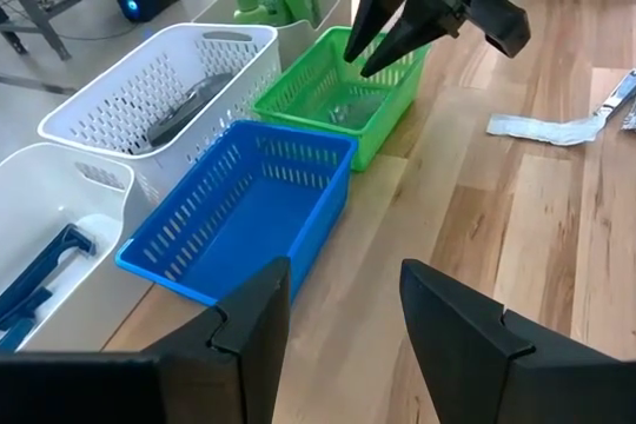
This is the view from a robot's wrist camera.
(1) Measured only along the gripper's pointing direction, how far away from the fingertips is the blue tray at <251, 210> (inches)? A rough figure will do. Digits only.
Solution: 8
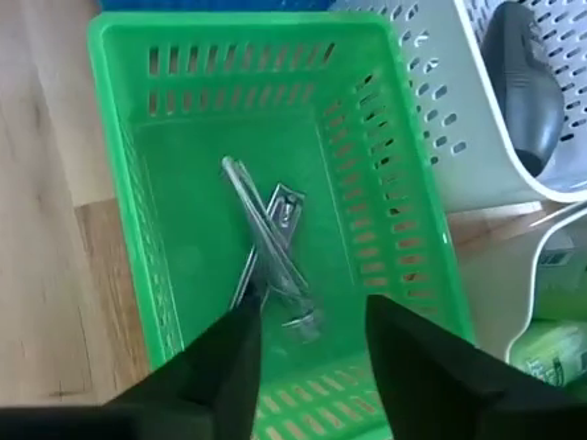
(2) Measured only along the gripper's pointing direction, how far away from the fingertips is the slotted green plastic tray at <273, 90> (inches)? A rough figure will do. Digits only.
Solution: 4
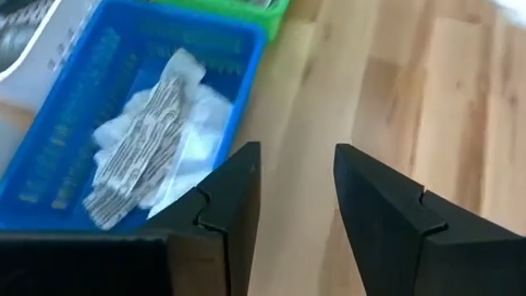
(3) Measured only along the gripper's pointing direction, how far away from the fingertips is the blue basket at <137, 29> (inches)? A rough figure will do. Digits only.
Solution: 6
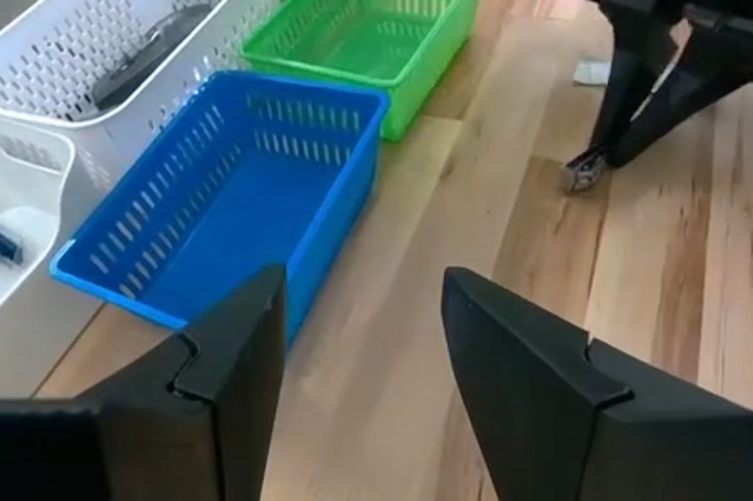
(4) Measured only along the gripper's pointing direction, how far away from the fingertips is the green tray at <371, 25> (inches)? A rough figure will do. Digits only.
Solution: 14
